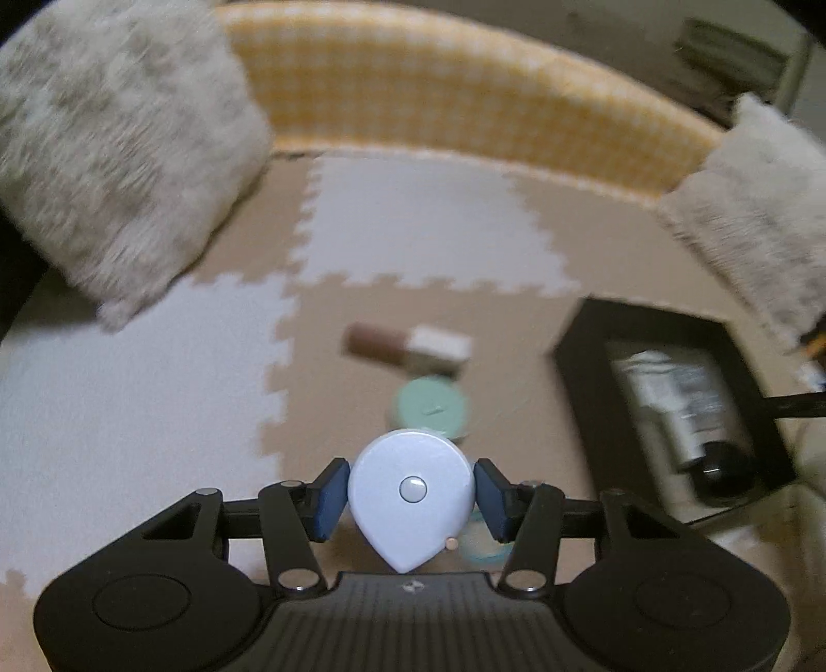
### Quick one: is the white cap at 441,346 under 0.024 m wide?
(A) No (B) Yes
A

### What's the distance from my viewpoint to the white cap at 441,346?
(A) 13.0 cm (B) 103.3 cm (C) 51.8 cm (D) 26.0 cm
D

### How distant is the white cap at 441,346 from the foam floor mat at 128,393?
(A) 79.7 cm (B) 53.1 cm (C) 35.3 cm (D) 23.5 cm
D

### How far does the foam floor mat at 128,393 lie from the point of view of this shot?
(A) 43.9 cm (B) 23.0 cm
B

